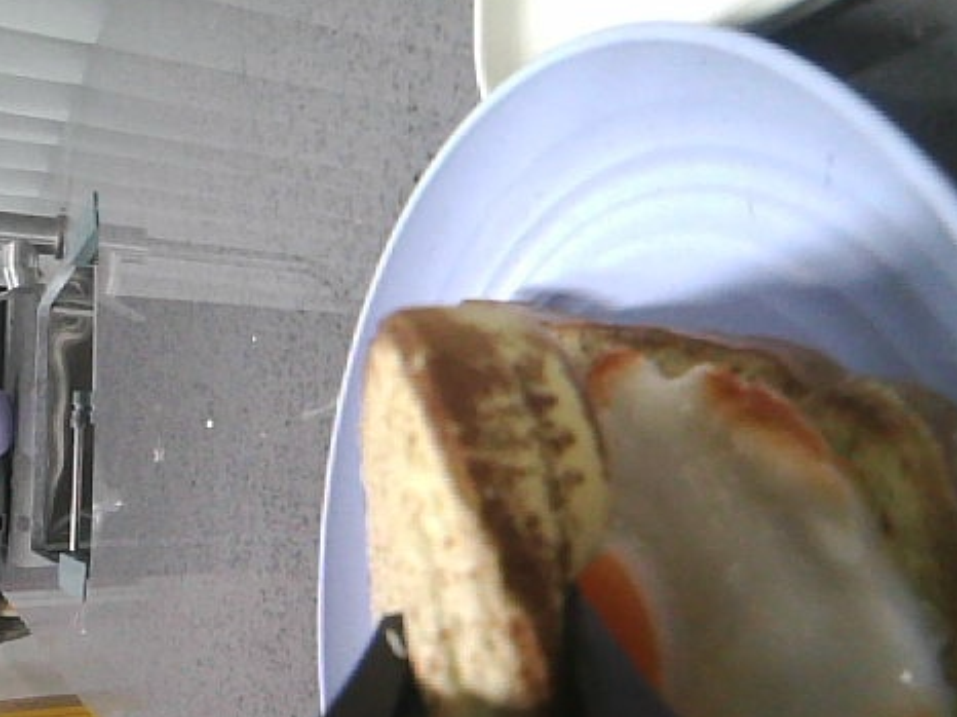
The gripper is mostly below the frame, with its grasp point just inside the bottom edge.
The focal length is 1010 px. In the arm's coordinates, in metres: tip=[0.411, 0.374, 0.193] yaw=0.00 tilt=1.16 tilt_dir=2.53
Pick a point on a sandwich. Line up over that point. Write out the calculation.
Sandwich: pixel (801, 543)
Spot straight below the gripper: (913, 664)
Offset right in the image ≈ 0.018 m (as if seen from straight overhead; perspective puts the point's pixel left of the landing spot)
Offset up in the image ≈ 0.015 m
Image right, in the arm's axes = (cos(yaw), sin(yaw)) = (cos(0.00), sin(0.00)) = (1.000, 0.000)
Image up, in the arm's axes = (-sin(yaw), cos(yaw)) = (0.000, 1.000)
Move = offset right × image right + offset up × image up = 0.018 × (1.000, 0.000) + 0.015 × (0.000, 1.000) = (0.018, 0.015) m
Goal = tip + move = (0.411, 0.374) + (0.018, 0.015) = (0.429, 0.389) m
Distance to move = √(0.018² + 0.015²) = 0.023 m
Lined up already (within 0.02 m)? 0.023 ≥ 0.02, so no
